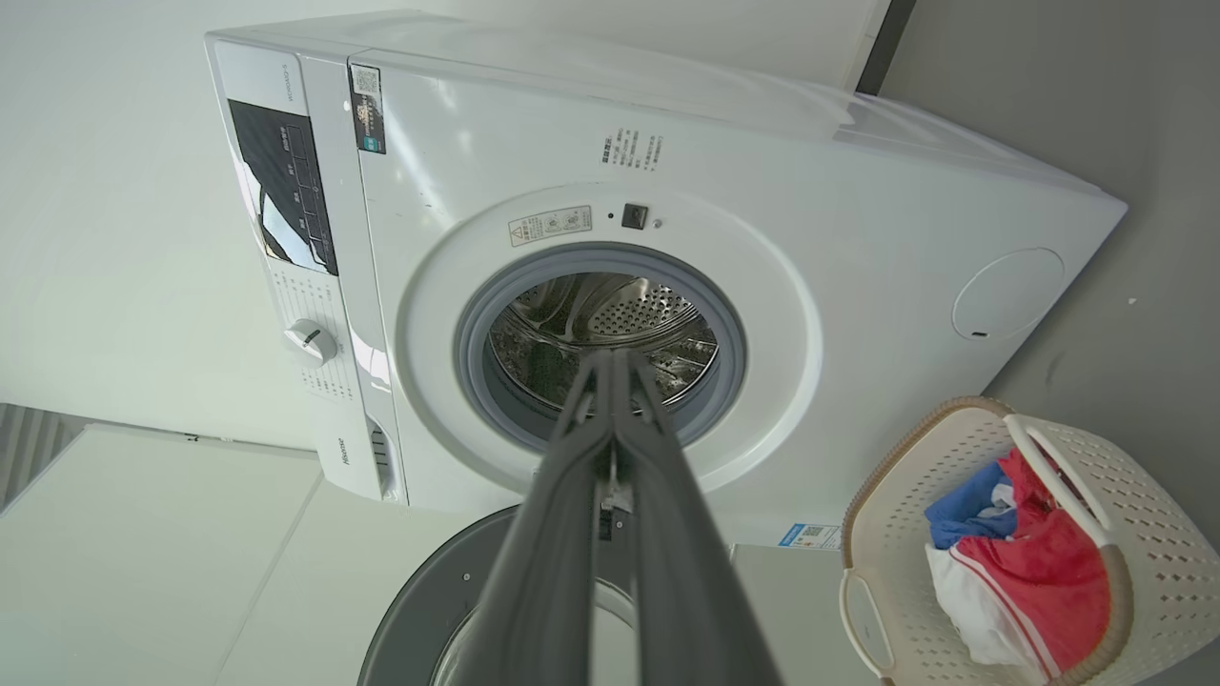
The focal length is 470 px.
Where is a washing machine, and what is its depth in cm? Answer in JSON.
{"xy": [539, 196], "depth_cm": 42.7}
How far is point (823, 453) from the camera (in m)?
0.61
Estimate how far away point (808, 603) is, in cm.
91.0
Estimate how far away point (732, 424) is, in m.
0.61
